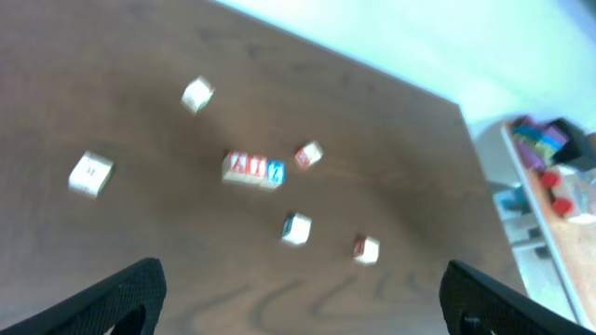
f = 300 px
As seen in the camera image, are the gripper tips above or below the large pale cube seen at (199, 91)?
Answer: below
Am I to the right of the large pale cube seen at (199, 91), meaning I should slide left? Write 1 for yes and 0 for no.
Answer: 1
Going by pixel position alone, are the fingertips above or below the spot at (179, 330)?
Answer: above
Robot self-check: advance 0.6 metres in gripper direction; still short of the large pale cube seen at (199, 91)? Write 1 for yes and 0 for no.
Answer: 0
